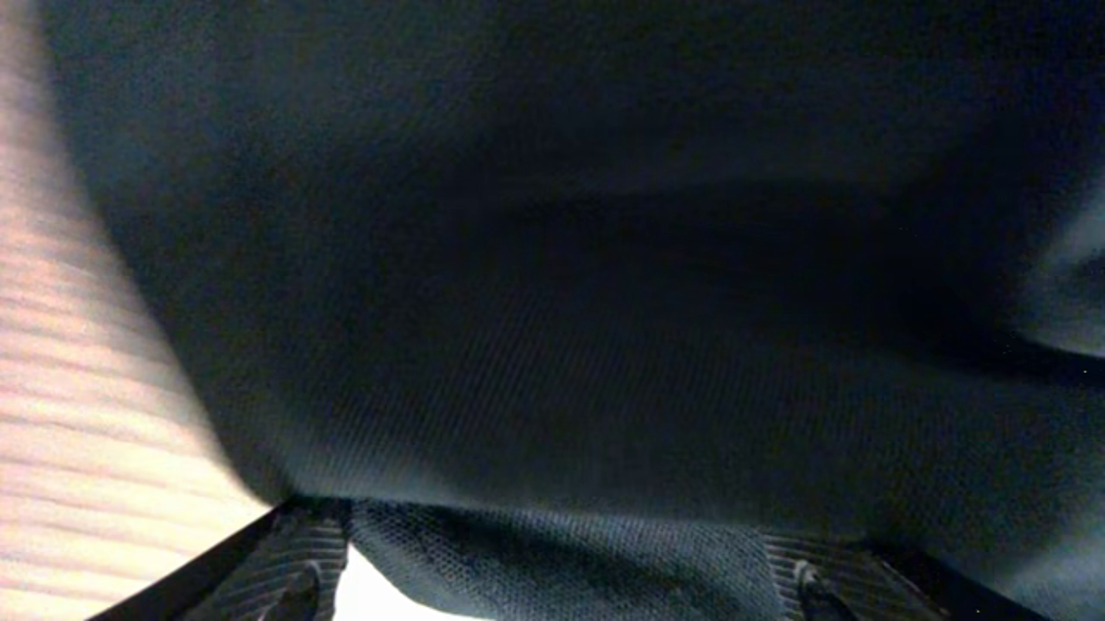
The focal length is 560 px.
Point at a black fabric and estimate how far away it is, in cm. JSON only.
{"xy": [530, 240], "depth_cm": 7.8}
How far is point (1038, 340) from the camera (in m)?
0.08
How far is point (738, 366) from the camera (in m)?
0.08
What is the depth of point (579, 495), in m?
0.08
